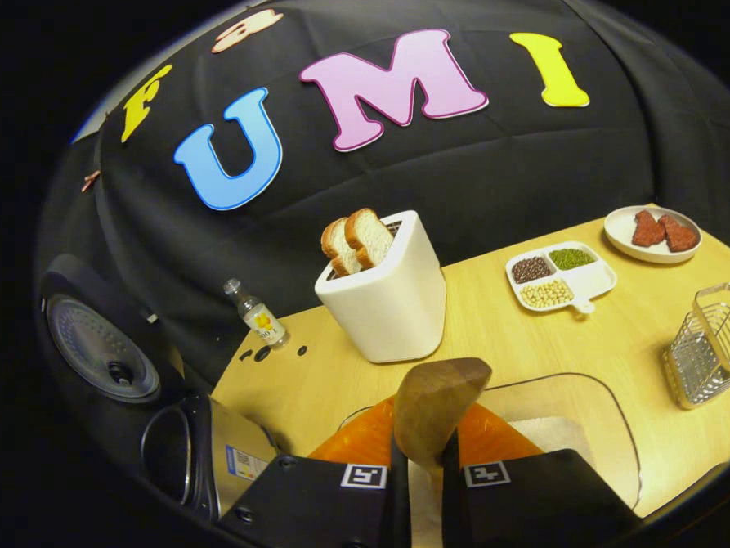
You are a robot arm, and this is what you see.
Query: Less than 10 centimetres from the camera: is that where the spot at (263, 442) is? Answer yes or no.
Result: No.
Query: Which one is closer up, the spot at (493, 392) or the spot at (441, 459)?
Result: The spot at (441, 459).
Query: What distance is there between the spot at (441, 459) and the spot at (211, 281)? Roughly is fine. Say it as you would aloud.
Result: Seventy-six centimetres.
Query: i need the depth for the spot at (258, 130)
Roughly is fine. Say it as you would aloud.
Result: Forty-six centimetres.
